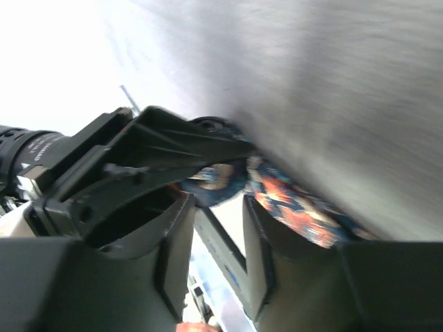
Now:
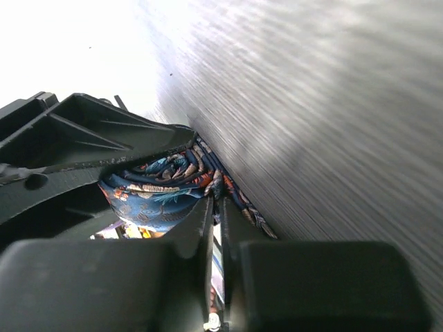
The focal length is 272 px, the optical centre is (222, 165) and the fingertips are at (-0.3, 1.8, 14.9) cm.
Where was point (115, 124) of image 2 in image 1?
[180, 134]
